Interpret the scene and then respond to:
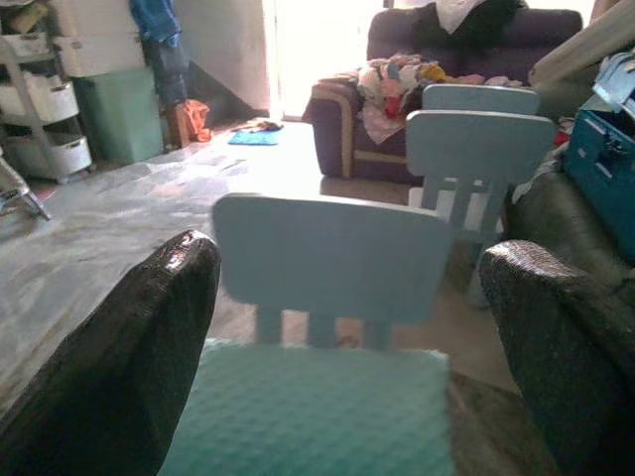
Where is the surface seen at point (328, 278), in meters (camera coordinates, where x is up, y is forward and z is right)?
(-0.075, 0.642, 0.015)

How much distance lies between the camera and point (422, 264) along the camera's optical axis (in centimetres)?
60.5

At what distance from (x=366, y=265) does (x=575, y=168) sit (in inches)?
33.33

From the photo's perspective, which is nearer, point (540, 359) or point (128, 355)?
point (128, 355)

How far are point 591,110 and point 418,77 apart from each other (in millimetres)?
1045

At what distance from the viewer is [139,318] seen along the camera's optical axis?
65mm

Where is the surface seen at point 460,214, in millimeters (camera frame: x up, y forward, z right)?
(49, 1222, 430)

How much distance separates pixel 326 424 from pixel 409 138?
82.2 cm

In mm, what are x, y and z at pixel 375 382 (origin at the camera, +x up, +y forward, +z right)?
(-204, 542, 76)

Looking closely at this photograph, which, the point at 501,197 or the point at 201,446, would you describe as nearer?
the point at 201,446

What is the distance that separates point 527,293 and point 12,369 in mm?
1454

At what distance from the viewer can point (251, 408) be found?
0.514m

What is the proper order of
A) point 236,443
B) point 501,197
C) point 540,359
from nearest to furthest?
point 540,359, point 236,443, point 501,197

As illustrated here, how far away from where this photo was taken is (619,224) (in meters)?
0.846

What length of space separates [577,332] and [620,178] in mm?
1019

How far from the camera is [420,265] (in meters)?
0.606

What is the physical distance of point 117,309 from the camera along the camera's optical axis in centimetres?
6.6

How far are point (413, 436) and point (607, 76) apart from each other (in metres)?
1.110

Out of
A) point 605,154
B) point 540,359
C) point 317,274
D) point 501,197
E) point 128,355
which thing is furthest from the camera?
point 501,197

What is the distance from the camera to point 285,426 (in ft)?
1.606

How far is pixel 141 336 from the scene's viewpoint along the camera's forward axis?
0.063 meters

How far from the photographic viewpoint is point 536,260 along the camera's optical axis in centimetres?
8.3

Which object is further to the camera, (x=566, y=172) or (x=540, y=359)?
(x=566, y=172)
